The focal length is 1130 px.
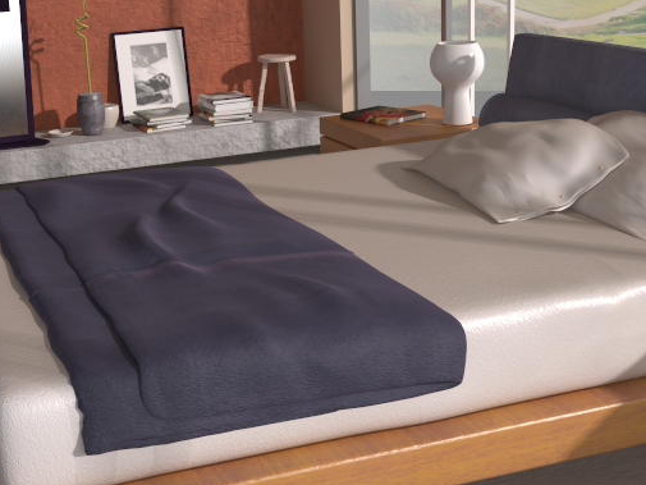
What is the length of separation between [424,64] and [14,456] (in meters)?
22.1

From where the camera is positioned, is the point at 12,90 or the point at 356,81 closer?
the point at 12,90

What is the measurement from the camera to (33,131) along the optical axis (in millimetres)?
6299

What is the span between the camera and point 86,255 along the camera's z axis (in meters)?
3.03

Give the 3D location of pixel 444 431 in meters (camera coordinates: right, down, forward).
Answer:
(0.27, 0.43, 2.65)

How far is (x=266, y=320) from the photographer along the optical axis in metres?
2.53

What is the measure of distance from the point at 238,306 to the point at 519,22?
70.1ft

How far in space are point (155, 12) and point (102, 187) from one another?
10.8 ft

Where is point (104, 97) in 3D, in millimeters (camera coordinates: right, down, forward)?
(-1344, -891, 6875)

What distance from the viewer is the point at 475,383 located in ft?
8.82

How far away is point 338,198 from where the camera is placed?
3.69 meters

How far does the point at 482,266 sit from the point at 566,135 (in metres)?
0.77

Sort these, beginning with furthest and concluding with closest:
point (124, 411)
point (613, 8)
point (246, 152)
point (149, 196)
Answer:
point (613, 8), point (246, 152), point (149, 196), point (124, 411)

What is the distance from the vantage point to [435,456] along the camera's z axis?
2618mm

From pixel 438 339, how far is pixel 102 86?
472 centimetres

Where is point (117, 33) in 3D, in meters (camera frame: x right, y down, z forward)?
(-1.25, -1.27, 6.79)

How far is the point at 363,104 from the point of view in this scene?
22.7ft

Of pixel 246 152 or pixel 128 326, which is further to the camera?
pixel 246 152

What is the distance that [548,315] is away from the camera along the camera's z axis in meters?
2.72

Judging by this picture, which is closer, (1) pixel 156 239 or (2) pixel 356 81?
(1) pixel 156 239

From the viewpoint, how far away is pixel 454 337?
2.59 m

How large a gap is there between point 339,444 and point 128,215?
45.7 inches

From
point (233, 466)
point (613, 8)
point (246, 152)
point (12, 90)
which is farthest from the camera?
point (613, 8)
